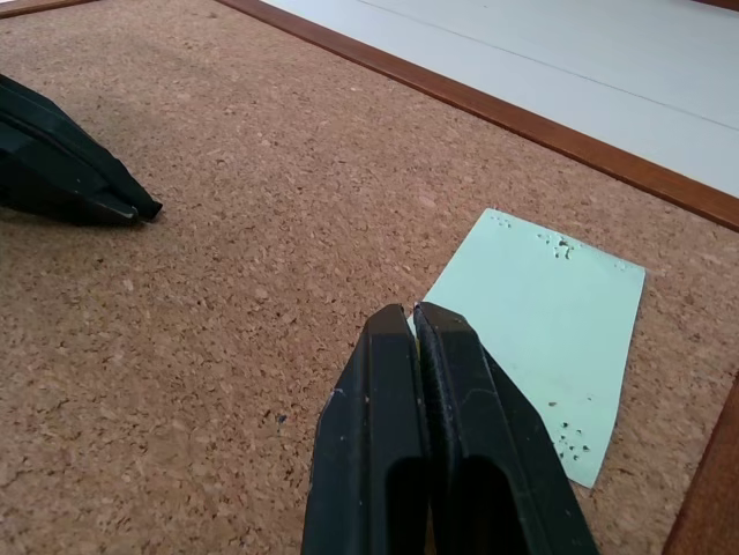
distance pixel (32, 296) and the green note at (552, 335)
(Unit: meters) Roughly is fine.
Approximately 0.13m.
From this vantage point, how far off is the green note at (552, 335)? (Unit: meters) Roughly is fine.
0.12m.
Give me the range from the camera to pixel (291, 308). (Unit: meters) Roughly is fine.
Estimated at 0.12m.
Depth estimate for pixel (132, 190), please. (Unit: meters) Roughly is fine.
Pixel (132, 190) sits about 0.13m away.
